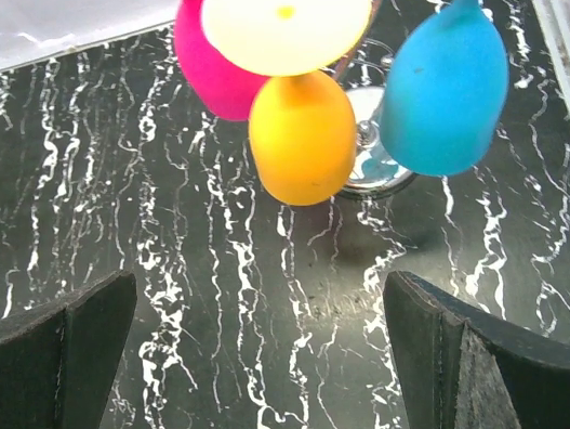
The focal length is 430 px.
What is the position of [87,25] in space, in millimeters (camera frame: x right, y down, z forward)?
(-328, -312, 707)

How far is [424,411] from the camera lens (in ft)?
0.362

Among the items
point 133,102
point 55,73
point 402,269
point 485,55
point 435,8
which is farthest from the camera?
point 55,73

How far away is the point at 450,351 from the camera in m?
0.095

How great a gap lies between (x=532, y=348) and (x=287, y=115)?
0.209 metres

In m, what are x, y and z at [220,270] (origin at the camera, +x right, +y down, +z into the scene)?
(-0.081, 0.069, 0.528)

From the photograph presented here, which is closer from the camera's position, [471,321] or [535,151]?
[471,321]

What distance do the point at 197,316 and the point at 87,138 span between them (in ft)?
1.113

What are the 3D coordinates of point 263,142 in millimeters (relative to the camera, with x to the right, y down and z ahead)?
(-15, -48, 288)

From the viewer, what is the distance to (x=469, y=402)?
8.6cm

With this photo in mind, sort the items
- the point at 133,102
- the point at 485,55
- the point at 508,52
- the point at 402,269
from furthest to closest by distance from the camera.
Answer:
the point at 133,102 → the point at 508,52 → the point at 402,269 → the point at 485,55

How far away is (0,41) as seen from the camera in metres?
0.726

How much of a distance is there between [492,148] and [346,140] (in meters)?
0.282

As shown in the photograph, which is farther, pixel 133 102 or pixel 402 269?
pixel 133 102

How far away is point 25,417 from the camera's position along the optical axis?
80mm

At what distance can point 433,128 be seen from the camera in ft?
0.906

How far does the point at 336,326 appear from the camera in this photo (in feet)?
1.550

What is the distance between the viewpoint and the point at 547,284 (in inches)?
17.08

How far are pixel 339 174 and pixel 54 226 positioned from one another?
1.577 ft

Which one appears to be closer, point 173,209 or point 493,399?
point 493,399

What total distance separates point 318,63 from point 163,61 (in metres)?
0.542

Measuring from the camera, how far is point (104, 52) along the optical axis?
0.700m

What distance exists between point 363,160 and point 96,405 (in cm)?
43.2
